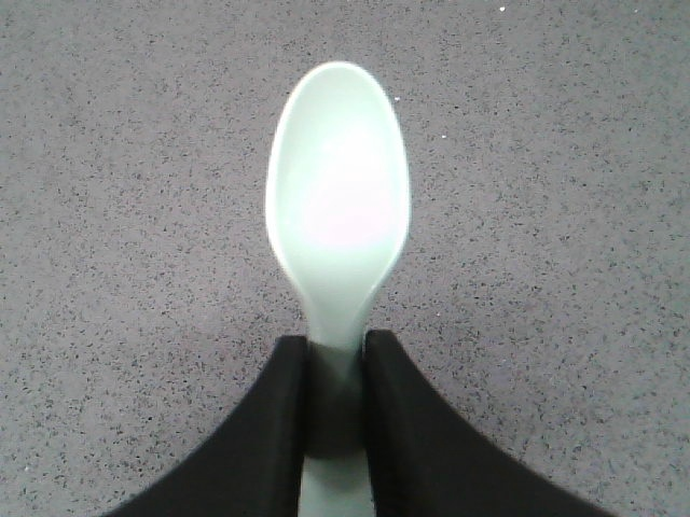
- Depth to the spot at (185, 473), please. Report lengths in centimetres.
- 6.8 cm.
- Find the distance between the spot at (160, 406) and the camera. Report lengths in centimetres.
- 35.1 cm.
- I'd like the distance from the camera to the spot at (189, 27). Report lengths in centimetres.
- 49.3 cm.
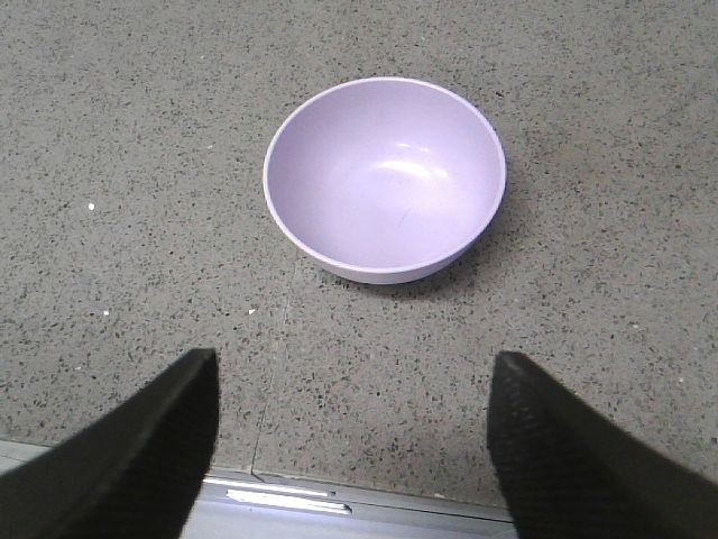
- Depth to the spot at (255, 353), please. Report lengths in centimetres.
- 32.3 cm.
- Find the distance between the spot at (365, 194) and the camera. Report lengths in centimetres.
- 35.6 cm.
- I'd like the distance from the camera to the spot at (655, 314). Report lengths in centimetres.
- 31.7 cm.
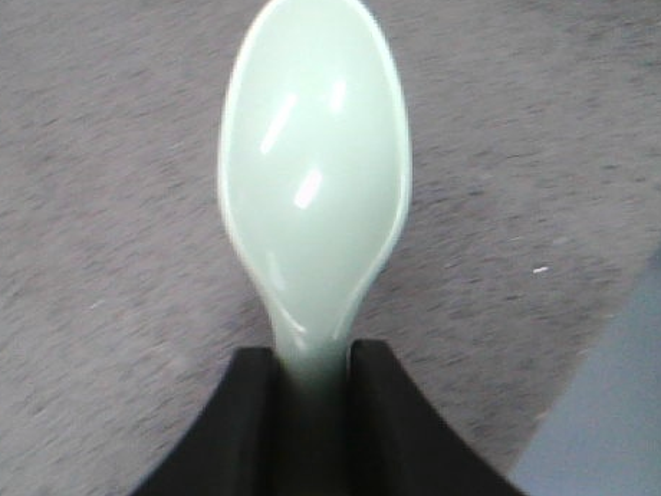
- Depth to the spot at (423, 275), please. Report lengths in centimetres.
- 37.8 cm.
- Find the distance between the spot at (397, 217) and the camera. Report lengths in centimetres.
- 11.9 cm.
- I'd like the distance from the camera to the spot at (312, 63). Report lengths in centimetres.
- 11.5 cm.
